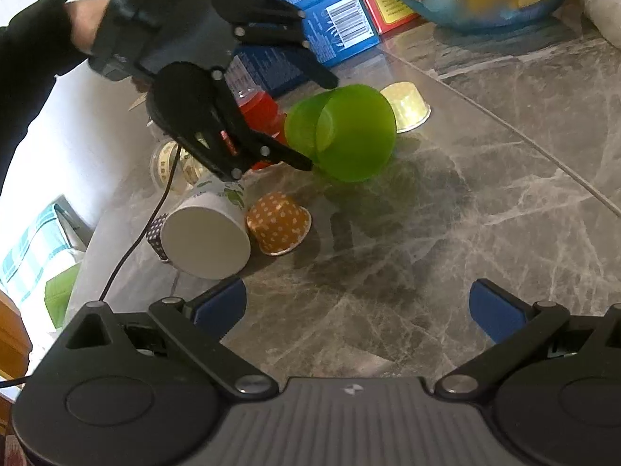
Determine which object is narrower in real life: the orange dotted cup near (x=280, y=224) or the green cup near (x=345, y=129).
the orange dotted cup

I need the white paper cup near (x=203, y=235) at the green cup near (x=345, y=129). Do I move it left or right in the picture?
right

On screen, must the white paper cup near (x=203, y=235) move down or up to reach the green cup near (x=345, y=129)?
up

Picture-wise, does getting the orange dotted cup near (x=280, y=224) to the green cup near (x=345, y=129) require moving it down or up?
up

